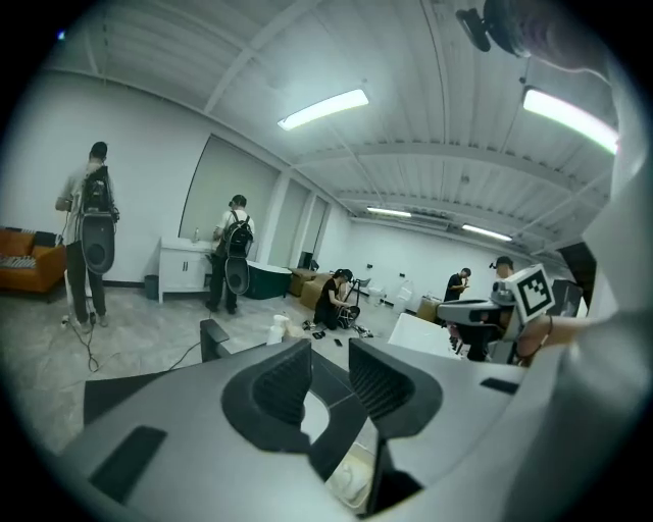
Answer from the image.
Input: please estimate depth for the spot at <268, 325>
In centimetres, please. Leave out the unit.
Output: 198.1
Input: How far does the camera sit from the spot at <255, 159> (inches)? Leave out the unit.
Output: 101.8
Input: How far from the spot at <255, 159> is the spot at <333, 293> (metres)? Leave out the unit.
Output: 2.991
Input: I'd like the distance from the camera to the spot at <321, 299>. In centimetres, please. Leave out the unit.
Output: 240.6
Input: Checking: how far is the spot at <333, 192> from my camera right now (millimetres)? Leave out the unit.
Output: 4142
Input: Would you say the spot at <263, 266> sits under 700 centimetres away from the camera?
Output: yes
